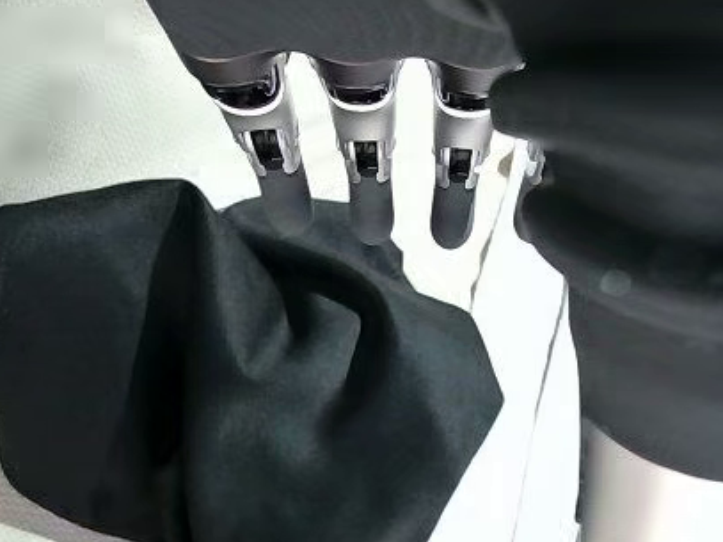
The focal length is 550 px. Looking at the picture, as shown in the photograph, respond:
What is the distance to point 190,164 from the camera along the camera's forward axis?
0.31m

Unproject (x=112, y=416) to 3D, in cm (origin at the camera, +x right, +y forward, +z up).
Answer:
(-11.0, 25.2, -6.6)

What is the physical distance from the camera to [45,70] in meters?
0.30

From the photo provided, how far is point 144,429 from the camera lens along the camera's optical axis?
10.05 inches

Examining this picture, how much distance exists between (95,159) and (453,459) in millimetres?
232

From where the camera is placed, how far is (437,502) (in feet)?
0.89

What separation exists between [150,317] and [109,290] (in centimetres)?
1.9

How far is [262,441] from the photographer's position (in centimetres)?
25.2

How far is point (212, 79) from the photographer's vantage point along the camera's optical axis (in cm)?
13.5

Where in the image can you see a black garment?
[230, 446]

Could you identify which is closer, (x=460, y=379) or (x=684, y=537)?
(x=684, y=537)

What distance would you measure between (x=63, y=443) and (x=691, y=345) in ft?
0.88

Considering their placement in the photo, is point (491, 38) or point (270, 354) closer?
point (491, 38)

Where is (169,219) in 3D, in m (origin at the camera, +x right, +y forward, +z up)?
(-0.082, 0.253, 0.021)

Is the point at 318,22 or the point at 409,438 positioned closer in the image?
the point at 318,22

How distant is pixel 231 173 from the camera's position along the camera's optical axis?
0.32m

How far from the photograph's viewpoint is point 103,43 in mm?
305

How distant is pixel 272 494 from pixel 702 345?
0.768 feet
